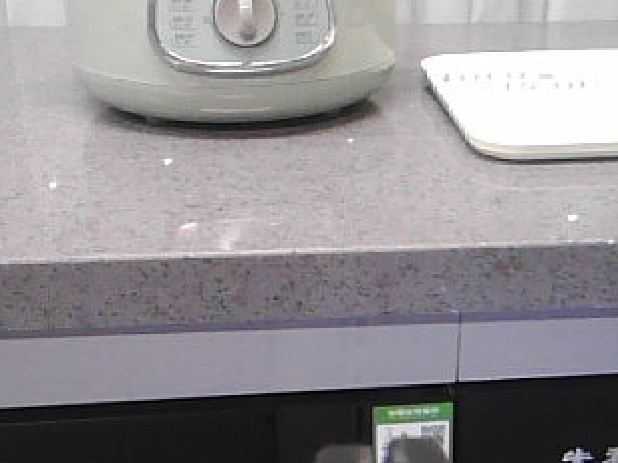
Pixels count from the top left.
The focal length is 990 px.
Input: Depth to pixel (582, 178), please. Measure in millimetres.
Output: 591 millimetres.
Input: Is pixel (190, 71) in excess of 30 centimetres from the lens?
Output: Yes.
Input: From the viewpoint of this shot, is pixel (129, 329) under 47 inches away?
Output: Yes.
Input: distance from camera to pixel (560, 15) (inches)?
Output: 43.2 inches.
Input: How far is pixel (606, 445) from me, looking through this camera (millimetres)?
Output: 564 millimetres.
